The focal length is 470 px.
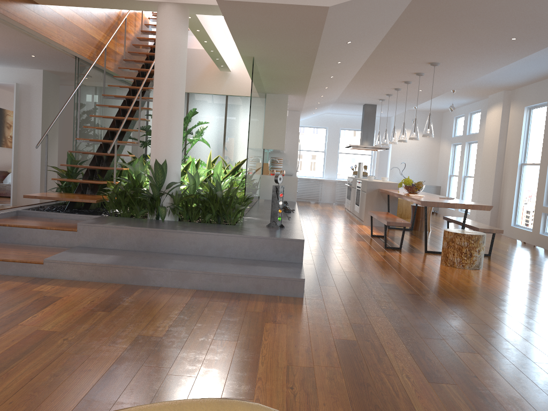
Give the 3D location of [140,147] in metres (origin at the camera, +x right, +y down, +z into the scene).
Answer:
(-2.59, -1.13, 9.20)

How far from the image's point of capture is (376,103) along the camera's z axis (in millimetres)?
10650

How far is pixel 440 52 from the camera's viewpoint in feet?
19.0

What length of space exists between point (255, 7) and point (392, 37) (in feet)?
6.96

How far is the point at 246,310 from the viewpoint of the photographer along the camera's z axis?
131 inches

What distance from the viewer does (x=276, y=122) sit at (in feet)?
27.9

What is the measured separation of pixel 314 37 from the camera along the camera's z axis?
4.54 metres

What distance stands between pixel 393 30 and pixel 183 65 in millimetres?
2239

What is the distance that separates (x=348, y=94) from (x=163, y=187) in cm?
575

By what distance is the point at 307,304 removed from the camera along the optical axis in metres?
3.59

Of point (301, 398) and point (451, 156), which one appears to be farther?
point (451, 156)

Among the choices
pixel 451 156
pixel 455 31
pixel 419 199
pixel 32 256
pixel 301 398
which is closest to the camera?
pixel 301 398

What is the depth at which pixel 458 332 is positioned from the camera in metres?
3.18

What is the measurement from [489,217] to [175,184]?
6.73m

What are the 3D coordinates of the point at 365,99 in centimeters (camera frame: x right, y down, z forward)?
(197, -227, 1019)

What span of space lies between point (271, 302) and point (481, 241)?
2981 millimetres

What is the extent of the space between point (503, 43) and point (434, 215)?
728 centimetres

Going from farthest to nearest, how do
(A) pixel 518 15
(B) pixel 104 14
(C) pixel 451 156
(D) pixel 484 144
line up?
(C) pixel 451 156 > (D) pixel 484 144 > (B) pixel 104 14 > (A) pixel 518 15

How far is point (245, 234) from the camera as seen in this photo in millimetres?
4367

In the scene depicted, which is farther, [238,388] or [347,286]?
[347,286]

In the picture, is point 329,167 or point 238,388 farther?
point 329,167

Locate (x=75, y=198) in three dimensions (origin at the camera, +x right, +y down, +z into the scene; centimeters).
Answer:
(-208, -8, 496)

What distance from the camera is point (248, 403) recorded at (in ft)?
2.04
